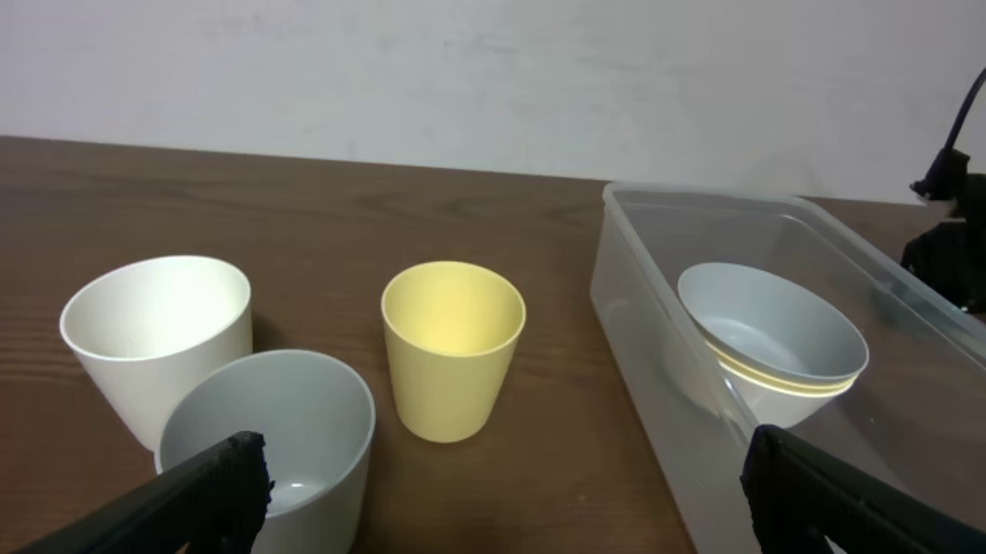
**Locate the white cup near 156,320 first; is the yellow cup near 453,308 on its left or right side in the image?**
right

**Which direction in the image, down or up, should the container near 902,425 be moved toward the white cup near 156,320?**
up

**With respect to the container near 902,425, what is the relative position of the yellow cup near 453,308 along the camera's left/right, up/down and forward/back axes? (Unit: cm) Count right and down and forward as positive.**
-28.6, -7.6, -1.5

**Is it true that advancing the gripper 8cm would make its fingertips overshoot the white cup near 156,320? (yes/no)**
no

